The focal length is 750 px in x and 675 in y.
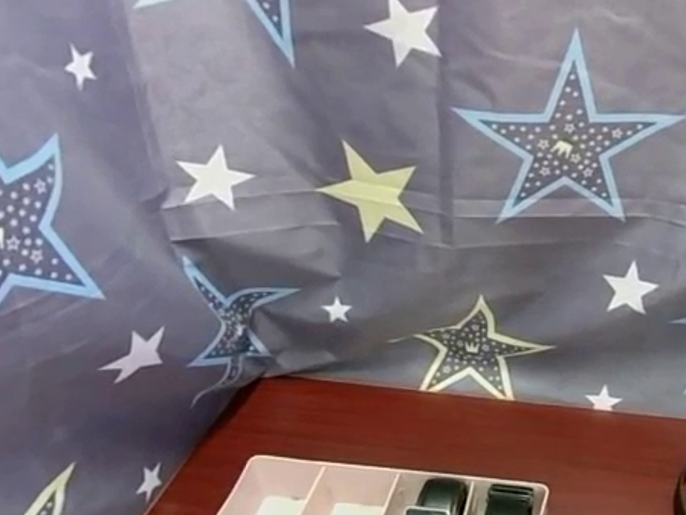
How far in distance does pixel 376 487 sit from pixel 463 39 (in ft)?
1.536

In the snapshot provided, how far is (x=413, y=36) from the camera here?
0.647 m

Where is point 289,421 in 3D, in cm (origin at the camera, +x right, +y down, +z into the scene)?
(-6.0, 21.3, 91.4)

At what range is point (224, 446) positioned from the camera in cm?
88.6

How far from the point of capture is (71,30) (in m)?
0.651

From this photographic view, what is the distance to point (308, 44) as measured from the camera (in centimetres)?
70.6

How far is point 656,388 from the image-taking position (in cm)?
79.9

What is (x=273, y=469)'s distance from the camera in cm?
75.4

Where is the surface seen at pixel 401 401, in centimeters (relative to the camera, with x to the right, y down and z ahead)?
(6.6, 19.1, 90.4)

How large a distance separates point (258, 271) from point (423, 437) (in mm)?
271

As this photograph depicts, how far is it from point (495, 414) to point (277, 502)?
26.4 cm

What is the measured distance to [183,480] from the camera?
0.851m

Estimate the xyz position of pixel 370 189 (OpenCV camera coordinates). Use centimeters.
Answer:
(2.9, -7.3, 76.0)

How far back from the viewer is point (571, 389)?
836 millimetres

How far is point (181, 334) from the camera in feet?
2.409
